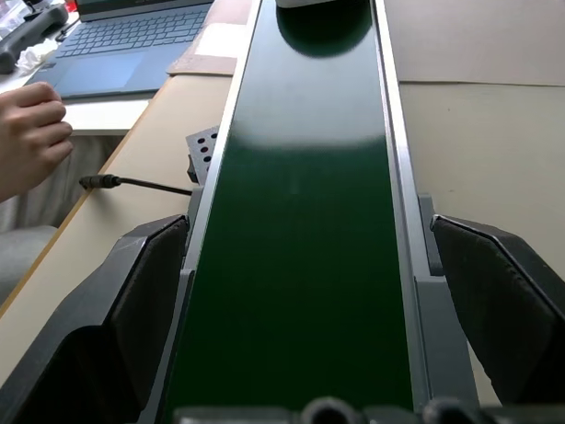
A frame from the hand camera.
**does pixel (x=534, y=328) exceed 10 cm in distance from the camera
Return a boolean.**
false

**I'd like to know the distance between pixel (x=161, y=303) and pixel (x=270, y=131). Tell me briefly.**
Around 11.8 cm.

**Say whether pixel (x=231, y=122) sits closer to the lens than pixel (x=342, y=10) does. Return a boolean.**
true

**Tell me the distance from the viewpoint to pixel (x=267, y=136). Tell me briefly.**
That's 17.7 cm.

